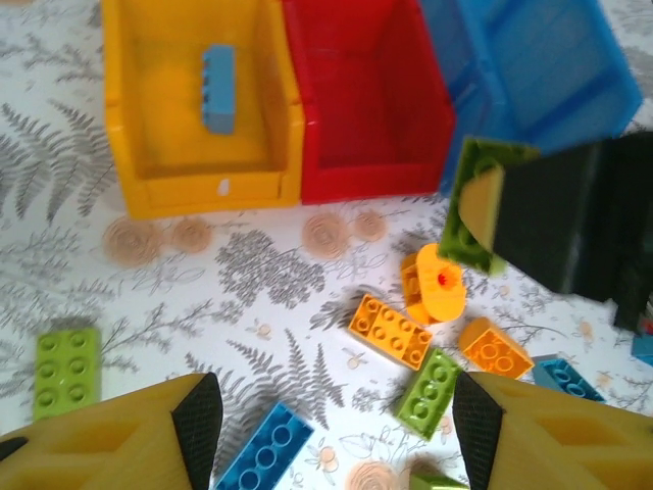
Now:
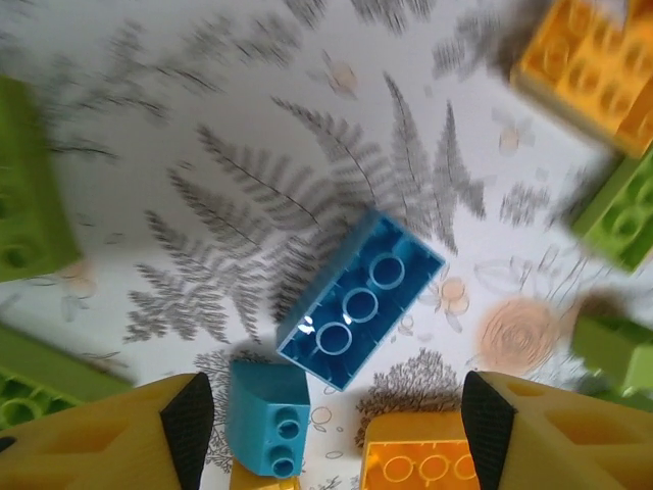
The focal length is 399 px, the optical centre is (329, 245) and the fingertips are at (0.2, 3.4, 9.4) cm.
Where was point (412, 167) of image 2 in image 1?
[300, 378]
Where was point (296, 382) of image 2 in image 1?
out of view
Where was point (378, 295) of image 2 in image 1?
[276, 451]
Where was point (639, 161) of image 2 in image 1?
[420, 373]
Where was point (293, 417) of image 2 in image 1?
out of view
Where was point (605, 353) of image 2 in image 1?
out of view
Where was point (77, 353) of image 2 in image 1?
out of view
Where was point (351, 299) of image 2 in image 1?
[259, 453]
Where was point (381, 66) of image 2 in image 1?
[284, 325]
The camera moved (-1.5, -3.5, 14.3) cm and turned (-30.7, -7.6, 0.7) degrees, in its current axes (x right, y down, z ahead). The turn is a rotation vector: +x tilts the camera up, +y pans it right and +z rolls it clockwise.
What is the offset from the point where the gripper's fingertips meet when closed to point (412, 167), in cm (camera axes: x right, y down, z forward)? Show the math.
Same point in image 1: (300, 378)
Lens distortion: small
Without the rotation = (300, 378) rotated by (30.7, 7.6, -0.7) degrees = (355, 158)
Disparity in x = 355 - 412 = -57 px
Pixels from centre = 355 - 329 = 26 px
Depth = (focal length * move right - pixels from centre * move ahead) / disparity = (399 * (-1.5) - 26 * 14.3) / (-57) = (-598.5 - 371.8) / (-57) = -970.3 / (-57) = 17.0 cm
Right of the camera = (x - centre x) * depth / focal length = (412 - 329) * 17.0 / 399 = 3.5 cm
Down from the camera = (y - centre y) * depth / focal length = (167 - 245) * 17.0 / 399 = -3.3 cm
Offset = (right, down, depth) - fingertips = (3.5, -3.3, 17.0) - (0.2, 3.4, 9.4) = (3.3, -6.7, 7.6) cm
Would the fingertips close on that exact spot? no
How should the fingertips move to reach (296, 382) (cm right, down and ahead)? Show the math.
Same point in image 1: out of view, so can't triangulate
Estimated depth ≈ 15.9 cm
Right of the camera = (x - centre x) * depth / focal length = (296 - 329) * 15.9 / 399 = -1.3 cm
Down from the camera = (y - centre y) * depth / focal length = (382 - 245) * 15.9 / 399 = 5.5 cm
Offset = (right, down, depth) - fingertips = (-1.3, 5.5, 15.9) - (0.2, 3.4, 9.4) = (-1.5, 2.1, 6.5) cm
Would the fingertips close on that exact spot? no
